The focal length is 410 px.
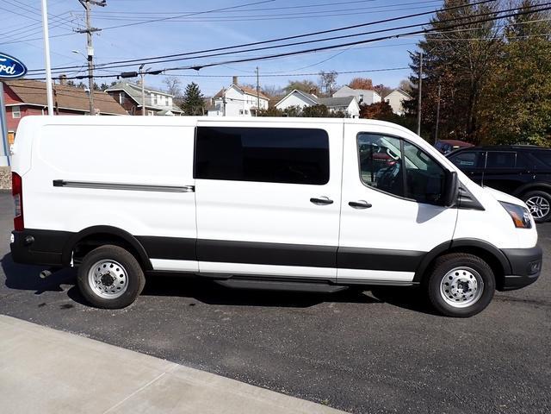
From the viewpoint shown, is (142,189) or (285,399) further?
(142,189)

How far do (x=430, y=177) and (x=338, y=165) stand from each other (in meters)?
0.95

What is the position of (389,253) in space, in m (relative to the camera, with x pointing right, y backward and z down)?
(1.15, -4.15, 0.46)

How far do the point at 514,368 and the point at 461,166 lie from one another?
7069mm

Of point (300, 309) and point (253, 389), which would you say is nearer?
point (253, 389)

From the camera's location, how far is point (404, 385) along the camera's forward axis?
315cm

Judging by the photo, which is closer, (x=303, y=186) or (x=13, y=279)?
(x=303, y=186)

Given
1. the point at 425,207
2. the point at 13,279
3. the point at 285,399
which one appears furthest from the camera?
the point at 13,279

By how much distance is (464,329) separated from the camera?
161 inches

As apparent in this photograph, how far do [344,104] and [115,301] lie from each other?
74.5 metres

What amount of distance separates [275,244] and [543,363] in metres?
2.55

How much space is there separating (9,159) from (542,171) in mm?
16893

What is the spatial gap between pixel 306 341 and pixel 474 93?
129 ft

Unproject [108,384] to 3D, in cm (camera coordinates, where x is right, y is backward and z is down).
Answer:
(-123, -304, 130)

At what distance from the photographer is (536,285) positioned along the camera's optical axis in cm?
542

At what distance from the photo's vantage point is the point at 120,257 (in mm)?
4465

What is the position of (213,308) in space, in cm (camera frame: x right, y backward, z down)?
(-69, -461, 113)

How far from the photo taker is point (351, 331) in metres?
4.05

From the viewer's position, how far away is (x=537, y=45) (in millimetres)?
16484

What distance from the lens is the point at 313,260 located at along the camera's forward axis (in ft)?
13.8

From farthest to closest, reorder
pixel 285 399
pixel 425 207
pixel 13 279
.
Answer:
pixel 13 279
pixel 425 207
pixel 285 399

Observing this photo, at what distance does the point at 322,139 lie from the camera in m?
4.18

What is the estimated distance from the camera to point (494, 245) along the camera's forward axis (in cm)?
413
